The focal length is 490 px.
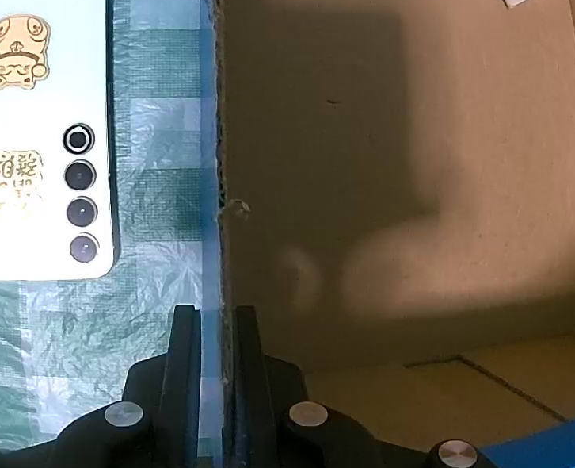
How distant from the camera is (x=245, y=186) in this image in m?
0.20

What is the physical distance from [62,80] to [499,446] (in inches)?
8.46

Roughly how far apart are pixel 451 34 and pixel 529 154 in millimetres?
75

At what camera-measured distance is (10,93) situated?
17.3cm

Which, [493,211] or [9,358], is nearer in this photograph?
[9,358]

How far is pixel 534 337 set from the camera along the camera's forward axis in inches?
9.80

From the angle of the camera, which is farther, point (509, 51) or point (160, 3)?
point (509, 51)

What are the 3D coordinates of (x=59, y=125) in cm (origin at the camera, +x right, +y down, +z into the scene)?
(-9.3, -4.4, 17.9)

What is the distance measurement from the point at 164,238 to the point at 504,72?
189 millimetres

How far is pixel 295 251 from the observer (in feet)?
0.69

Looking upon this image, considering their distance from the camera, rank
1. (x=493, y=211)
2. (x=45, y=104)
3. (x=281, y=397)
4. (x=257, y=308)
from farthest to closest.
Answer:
(x=493, y=211), (x=257, y=308), (x=45, y=104), (x=281, y=397)

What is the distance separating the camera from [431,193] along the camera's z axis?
0.732 ft

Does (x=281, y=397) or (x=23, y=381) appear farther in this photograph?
(x=23, y=381)

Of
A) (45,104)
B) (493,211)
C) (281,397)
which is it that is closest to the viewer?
(281,397)

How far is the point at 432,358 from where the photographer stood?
233 millimetres

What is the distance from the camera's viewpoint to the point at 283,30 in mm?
200

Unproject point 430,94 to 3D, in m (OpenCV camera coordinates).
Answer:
(0.070, -0.064, 0.219)

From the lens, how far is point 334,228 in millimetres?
213

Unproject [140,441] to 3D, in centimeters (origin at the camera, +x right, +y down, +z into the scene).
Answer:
(-2.4, 3.6, 7.5)

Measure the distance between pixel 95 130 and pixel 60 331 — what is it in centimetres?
8.8

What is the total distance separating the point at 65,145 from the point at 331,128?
114mm

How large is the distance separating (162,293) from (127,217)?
0.04 m

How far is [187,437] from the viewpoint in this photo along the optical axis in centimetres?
8.0
